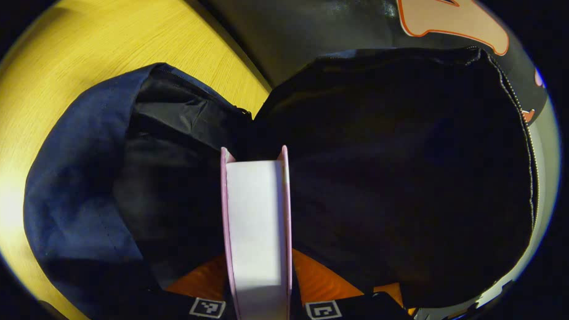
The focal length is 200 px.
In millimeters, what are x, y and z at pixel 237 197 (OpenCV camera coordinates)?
(-23, 21, 93)

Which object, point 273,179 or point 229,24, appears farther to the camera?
point 229,24

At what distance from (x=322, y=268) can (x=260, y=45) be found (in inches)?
16.12

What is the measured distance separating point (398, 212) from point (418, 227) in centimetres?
1.7

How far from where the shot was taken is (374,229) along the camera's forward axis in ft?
0.35

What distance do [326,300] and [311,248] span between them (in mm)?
60

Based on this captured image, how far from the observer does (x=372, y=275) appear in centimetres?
10.4

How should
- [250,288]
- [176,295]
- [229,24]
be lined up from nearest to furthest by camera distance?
[176,295] → [250,288] → [229,24]

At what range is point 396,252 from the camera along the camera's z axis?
0.321 ft

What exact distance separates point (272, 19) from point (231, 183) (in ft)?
1.12

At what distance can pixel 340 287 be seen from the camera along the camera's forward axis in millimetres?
81

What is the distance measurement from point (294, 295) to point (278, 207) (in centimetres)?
5.3

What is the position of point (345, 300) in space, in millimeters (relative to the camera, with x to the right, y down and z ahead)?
(29, 69, 63)

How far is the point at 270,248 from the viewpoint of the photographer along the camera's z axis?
0.09 metres

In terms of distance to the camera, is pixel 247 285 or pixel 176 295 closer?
pixel 176 295

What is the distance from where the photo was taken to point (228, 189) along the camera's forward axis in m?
0.09

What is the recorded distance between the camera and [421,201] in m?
0.09

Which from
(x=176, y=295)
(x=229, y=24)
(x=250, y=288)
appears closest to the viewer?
(x=176, y=295)

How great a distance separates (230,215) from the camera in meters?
0.09

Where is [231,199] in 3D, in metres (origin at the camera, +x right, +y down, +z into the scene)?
(-0.026, 0.022, 0.092)

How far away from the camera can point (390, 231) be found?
101 mm

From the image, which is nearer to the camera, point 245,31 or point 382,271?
point 382,271

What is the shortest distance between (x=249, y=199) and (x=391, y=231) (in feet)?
0.29
